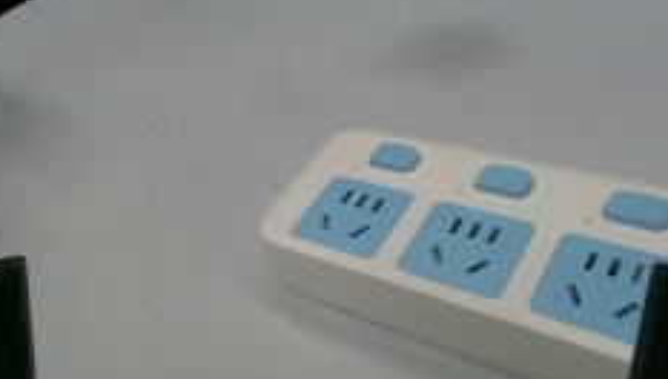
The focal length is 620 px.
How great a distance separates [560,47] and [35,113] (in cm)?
31.3

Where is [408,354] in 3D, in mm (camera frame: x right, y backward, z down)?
(25, -210, 56)

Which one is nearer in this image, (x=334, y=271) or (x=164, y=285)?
(x=334, y=271)

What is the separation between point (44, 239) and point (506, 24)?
0.873 feet

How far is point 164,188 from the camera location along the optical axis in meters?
0.304

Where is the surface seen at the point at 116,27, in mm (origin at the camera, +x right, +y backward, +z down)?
(-165, -463, -122)

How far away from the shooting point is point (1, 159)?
0.358 meters

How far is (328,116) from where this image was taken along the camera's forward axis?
32.2 cm

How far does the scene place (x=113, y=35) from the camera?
0.453 meters

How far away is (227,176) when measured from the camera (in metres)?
0.302

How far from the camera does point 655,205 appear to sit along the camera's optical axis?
19.9 cm

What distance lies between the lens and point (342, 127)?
0.313 m

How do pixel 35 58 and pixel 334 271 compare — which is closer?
pixel 334 271

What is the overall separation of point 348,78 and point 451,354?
0.180 metres

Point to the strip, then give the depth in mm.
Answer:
(549, 254), 195 mm

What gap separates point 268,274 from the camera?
0.249m

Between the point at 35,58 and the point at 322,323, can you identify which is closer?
the point at 322,323

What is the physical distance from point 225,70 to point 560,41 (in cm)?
18.5
